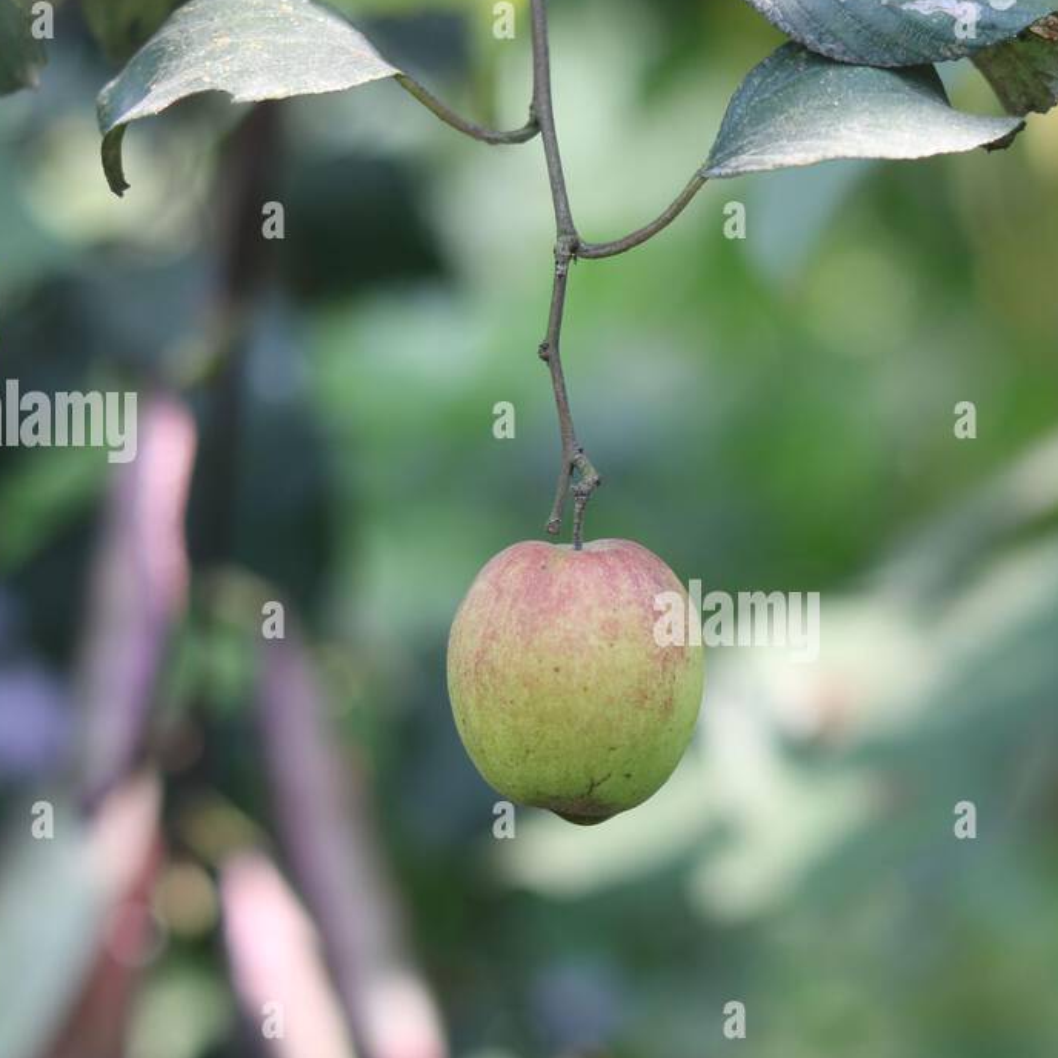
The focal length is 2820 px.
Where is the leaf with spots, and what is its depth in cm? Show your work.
Position in the image: (239, 59)
Opposite edges: (99, 96), (359, 31)
Apparent span = sqrt((359 - 99)^2 + (96 - 31)^2) = 268 px
True span ≈ 3.4 cm
Distance from the camera = focal length * true span / apparent span = 2820 * 3.4 / 268 = 35.8 cm
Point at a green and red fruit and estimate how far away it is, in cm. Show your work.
Position in the image: (575, 677)
Opposite edges: (563, 545), (585, 825)
Apparent span = sqrt((585 - 563)^2 + (825 - 545)^2) = 281 px
True span ≈ 3.6 cm
Distance from the camera = focal length * true span / apparent span = 2820 * 3.6 / 281 = 36.1 cm
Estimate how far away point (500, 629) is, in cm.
36.5
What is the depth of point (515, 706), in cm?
36.2
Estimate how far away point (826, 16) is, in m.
0.360
